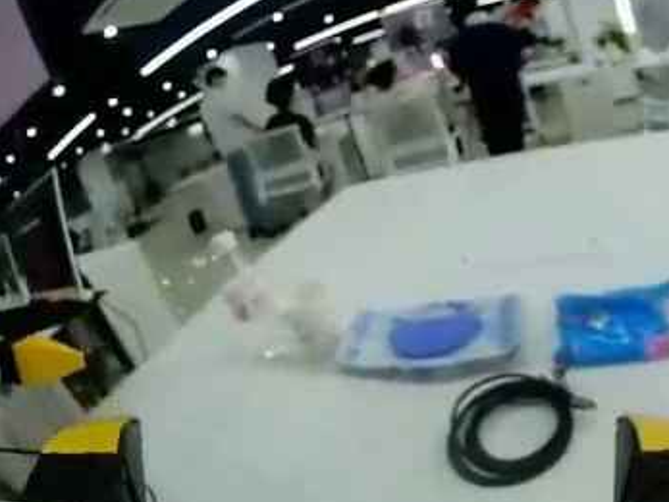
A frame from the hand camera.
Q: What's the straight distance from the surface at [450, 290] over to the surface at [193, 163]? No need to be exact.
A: Around 17 feet
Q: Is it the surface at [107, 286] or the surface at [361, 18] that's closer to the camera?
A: The surface at [107, 286]
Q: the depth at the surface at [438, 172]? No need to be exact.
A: Around 4 feet
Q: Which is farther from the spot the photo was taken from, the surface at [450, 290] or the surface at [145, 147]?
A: The surface at [145, 147]
